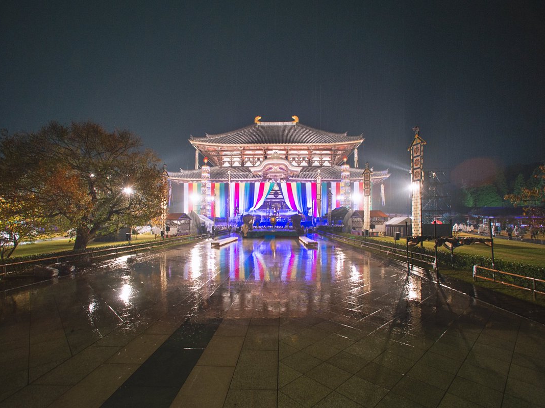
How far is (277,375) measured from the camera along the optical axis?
3063 millimetres

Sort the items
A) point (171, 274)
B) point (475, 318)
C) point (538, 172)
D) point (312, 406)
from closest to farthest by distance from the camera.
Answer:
point (312, 406)
point (475, 318)
point (171, 274)
point (538, 172)

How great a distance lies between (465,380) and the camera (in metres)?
2.97

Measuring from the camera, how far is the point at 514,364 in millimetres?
3250

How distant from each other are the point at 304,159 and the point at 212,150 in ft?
51.4

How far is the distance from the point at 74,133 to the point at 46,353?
11.0 meters

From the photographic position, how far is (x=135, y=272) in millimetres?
8840

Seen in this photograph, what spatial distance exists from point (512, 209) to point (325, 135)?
87.3 ft

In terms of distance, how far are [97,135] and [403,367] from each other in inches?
556

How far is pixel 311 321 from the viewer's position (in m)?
4.68

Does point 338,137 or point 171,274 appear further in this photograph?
point 338,137

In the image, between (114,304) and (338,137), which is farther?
(338,137)

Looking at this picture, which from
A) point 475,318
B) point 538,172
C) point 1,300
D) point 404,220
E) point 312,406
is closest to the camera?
point 312,406

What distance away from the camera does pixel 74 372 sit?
3147 mm

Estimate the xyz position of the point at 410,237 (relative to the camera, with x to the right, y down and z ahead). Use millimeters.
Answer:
(6272, 1532, 11182)

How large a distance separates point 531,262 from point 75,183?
1849cm

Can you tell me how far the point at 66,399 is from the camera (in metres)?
2.64

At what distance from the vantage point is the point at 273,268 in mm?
9618

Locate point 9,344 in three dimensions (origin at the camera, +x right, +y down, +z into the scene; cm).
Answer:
(-412, 220, 383)

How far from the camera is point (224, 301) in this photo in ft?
18.9

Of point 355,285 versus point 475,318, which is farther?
point 355,285

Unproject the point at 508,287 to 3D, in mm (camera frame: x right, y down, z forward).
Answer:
(6238, 2201, 6506)

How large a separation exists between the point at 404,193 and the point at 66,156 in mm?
57037
